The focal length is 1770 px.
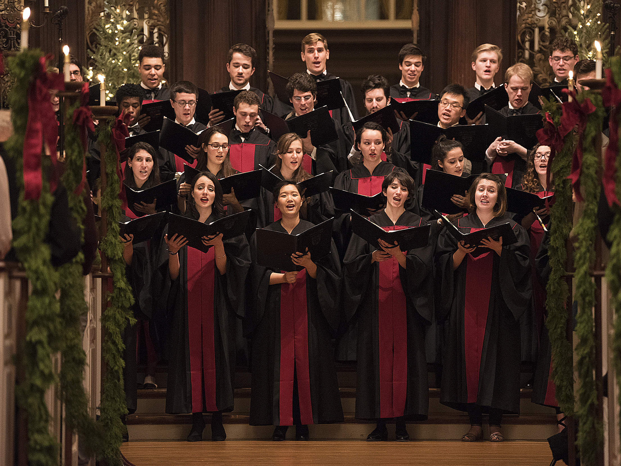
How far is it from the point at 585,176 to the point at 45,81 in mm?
2243

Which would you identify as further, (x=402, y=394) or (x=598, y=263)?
(x=402, y=394)

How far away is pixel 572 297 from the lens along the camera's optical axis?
8158 mm

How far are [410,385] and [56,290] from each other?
4971 mm

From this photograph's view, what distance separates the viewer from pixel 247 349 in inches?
453

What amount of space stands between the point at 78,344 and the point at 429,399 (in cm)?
485

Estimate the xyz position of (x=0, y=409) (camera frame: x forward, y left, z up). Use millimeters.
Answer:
(5670, 988, -562)

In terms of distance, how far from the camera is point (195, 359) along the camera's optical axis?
10.9 metres

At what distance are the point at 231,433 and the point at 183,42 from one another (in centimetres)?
835

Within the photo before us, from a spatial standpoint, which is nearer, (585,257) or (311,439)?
(585,257)

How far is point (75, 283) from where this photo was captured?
6.61 m

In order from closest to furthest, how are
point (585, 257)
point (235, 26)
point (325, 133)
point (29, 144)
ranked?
point (29, 144), point (585, 257), point (325, 133), point (235, 26)

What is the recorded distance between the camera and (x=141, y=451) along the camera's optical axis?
10.2 metres

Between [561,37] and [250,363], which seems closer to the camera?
[250,363]

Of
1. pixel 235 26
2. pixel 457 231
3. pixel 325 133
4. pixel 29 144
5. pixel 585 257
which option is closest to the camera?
pixel 29 144

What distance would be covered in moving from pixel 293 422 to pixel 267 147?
9.69 ft

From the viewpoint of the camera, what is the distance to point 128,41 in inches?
714

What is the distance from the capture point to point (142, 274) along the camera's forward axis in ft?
36.8

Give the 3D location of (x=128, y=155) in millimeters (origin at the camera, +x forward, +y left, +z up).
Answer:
(11999, 1227, 522)

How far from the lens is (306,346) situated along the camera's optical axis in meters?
10.9

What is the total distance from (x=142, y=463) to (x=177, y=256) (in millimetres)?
1954

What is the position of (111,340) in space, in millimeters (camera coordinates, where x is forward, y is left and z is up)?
(8419, 941, -508)

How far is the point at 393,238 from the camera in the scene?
32.7 ft
